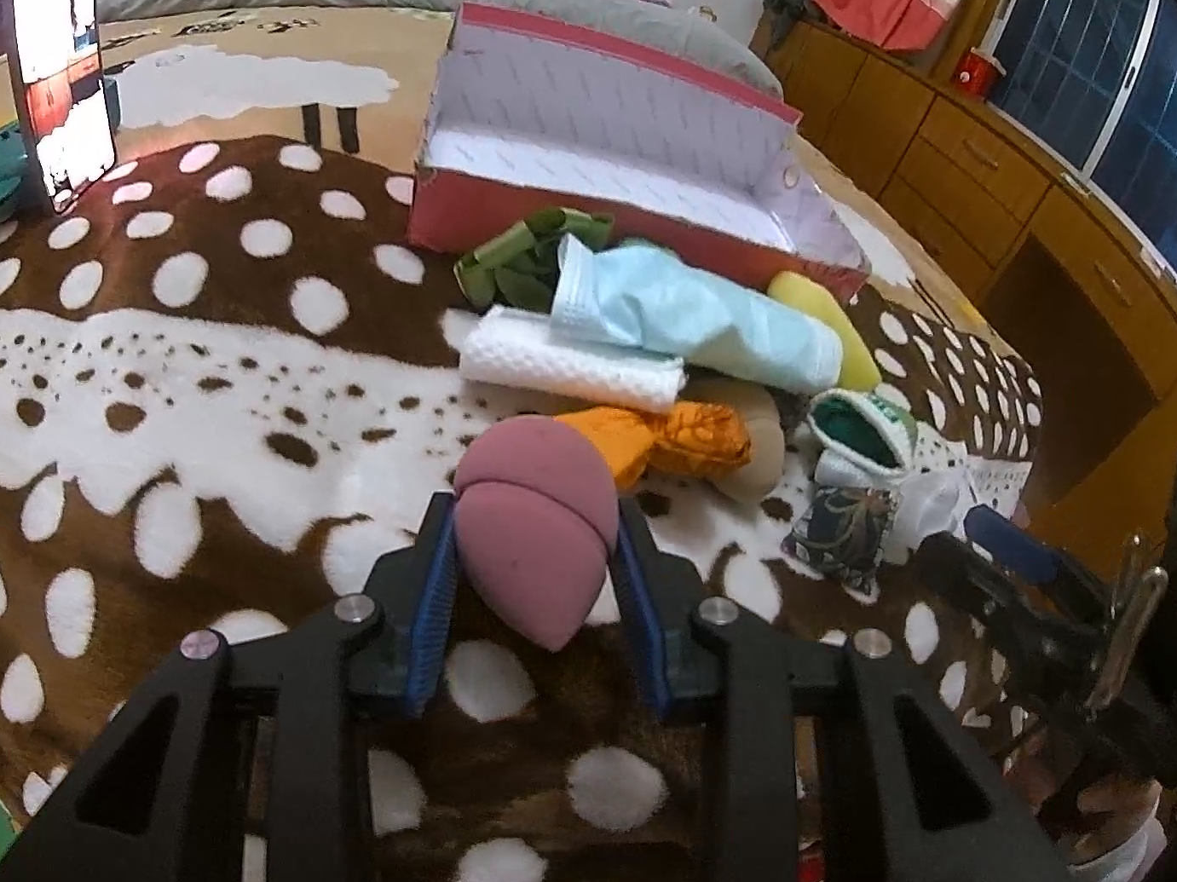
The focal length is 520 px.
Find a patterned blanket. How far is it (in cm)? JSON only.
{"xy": [232, 406], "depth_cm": 15.9}
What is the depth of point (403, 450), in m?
0.17
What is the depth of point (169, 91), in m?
0.33
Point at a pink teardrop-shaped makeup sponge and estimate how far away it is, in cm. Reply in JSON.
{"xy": [534, 515], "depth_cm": 9.9}
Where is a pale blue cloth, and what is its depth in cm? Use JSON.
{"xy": [634, 296], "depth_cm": 17.4}
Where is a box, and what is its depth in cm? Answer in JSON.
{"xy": [544, 111], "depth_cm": 35.2}
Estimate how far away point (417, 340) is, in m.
0.20
